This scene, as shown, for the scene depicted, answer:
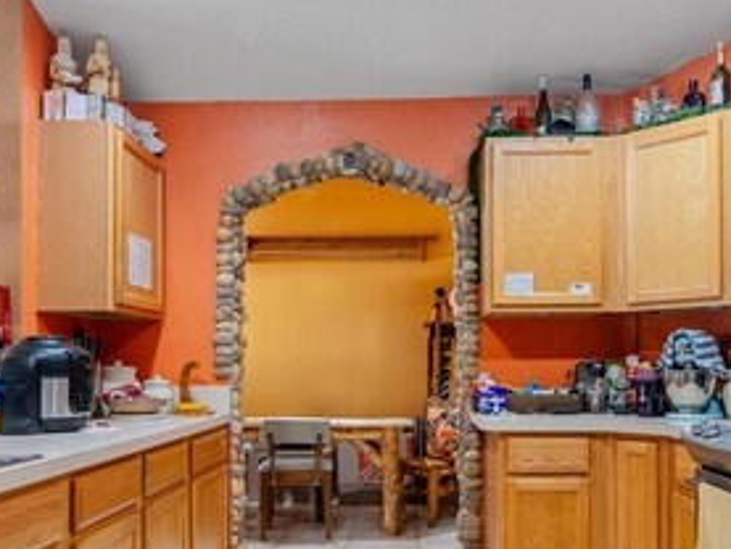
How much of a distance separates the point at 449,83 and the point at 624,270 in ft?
4.44

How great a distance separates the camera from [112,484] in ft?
6.33

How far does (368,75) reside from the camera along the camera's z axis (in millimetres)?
3531

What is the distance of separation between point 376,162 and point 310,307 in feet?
9.95

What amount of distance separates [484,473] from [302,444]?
5.23ft

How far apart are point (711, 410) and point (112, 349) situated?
3.03m

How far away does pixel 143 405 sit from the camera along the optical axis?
10.2ft

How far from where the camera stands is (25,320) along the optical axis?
2.88 meters

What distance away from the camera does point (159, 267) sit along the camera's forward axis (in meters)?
3.60

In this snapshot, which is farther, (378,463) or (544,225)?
(378,463)

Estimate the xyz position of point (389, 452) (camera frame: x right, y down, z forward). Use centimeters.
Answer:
(18, 130, 460)

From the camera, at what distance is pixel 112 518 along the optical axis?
1.91m

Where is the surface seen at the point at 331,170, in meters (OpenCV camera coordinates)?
(-0.18, -0.54, 3.66)

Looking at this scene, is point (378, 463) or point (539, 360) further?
point (378, 463)

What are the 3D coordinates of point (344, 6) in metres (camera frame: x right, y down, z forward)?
(-0.08, -1.14, 3.00)

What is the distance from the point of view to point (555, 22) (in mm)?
3093

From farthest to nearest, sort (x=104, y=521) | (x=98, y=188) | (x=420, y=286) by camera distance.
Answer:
(x=420, y=286) > (x=98, y=188) > (x=104, y=521)

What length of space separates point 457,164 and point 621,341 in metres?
1.31

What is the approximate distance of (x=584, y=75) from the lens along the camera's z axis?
338 centimetres

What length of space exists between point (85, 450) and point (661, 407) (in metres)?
2.34

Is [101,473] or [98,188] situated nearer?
[101,473]

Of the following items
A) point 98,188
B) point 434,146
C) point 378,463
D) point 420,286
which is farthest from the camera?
point 420,286

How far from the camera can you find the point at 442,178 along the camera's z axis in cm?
367
